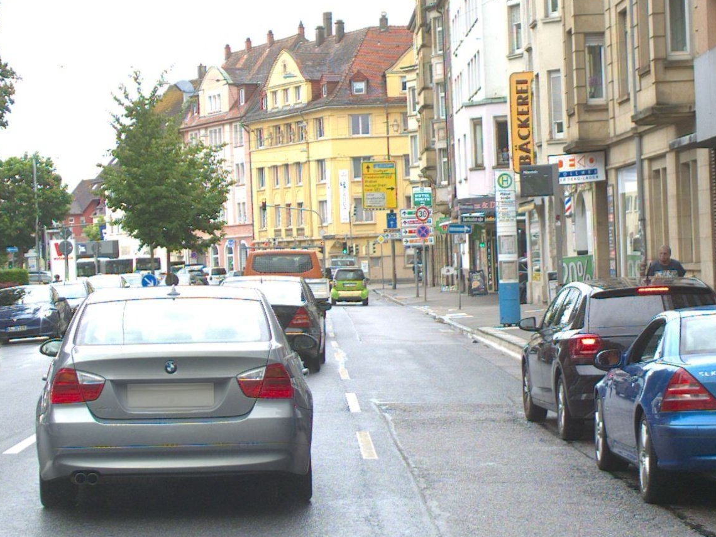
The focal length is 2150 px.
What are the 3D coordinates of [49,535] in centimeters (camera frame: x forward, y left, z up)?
(1248, 179, -155)

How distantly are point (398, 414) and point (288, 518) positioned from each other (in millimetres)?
9594

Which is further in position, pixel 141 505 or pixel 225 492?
pixel 141 505

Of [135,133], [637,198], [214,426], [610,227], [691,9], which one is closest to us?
[214,426]

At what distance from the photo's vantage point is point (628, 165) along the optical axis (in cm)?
5002

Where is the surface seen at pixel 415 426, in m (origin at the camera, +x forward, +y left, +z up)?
(20.46, -0.54, -1.49)

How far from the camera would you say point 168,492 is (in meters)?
12.9

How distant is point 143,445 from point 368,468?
380cm

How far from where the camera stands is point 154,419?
1264 cm

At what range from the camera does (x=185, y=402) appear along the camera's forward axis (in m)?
12.6

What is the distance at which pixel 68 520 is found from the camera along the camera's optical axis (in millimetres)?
13054

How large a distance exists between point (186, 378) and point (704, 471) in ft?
11.1

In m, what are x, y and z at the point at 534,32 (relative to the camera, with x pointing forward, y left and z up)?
(69.60, -5.66, 7.54)

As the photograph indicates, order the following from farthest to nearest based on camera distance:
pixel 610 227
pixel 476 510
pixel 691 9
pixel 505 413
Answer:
pixel 610 227 > pixel 691 9 > pixel 505 413 > pixel 476 510

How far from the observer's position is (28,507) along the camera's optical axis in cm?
1343

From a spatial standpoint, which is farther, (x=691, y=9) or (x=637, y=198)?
(x=637, y=198)

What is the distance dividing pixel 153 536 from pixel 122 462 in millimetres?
464

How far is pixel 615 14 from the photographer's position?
164ft

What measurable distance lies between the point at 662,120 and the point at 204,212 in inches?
862

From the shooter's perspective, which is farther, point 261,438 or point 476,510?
point 476,510

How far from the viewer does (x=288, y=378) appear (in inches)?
504

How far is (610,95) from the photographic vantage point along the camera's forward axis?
50191mm

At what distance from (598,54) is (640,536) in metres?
38.2
